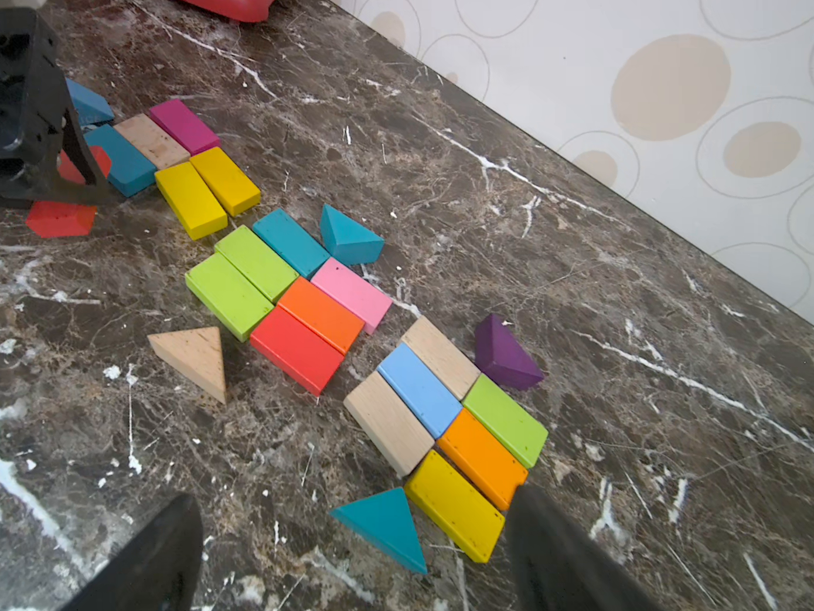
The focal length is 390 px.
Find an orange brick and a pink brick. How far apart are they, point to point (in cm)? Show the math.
Orange brick: at (479, 454), depth ≈ 26.4 cm
Pink brick: at (361, 298), depth ≈ 30.3 cm
Gap across the image ≈ 12.4 cm
Depth gap = 30.3 - 26.4 = 3.9 cm
Total distance = sqrt(gap across the image^2 + depth gap^2) = sqrt(12.4^2 + 3.9^2) = 13.0 cm
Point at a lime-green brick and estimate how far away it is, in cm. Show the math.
Location: (244, 249)
Edges: (228, 234), (286, 289)
Span in the image = sqrt((286 - 228)^2 + (289 - 234)^2) = 80 px
Real span ≈ 6.1 cm
Distance from the camera = focal length * real span / span in the image = 390 * 6.1 / 80 = 29.7 cm
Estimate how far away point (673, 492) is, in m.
0.301
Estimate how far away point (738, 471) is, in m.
0.324
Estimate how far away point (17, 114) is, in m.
0.162
